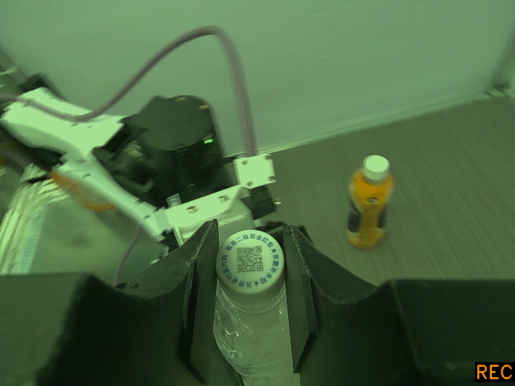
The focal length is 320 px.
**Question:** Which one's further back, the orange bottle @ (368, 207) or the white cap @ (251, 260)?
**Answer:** My answer is the orange bottle.

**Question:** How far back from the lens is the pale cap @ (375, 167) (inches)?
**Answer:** Around 16 in.

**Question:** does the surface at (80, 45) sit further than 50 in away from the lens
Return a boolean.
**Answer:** False

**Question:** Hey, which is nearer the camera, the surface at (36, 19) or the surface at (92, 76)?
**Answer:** The surface at (36, 19) is closer to the camera.

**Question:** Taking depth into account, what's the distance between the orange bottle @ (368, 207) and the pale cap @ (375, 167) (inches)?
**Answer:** It's about 3 in.

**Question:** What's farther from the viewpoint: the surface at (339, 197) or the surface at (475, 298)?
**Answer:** The more distant is the surface at (339, 197).

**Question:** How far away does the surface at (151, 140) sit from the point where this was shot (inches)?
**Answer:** 9 in.

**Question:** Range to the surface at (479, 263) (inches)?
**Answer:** 21 in or so.

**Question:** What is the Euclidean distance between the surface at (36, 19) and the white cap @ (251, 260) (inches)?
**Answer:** They're about 25 in apart.

